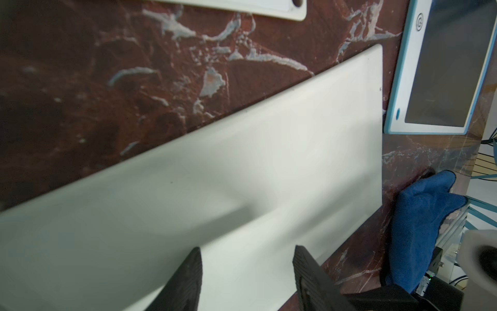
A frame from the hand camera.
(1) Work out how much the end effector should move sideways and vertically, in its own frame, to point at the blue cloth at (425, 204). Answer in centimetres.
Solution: The in-plane displacement from the gripper axis to the blue cloth at (425, 204) amounts to 22.7 centimetres to the right and 6.5 centimetres down.
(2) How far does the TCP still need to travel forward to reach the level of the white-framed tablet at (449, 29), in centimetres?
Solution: Looks like 16.4 centimetres.
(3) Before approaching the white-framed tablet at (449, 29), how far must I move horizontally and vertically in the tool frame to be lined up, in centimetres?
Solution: Move 22.0 centimetres to the right and 11.6 centimetres up.
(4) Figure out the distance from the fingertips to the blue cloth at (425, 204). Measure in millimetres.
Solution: Distance is 260 millimetres.
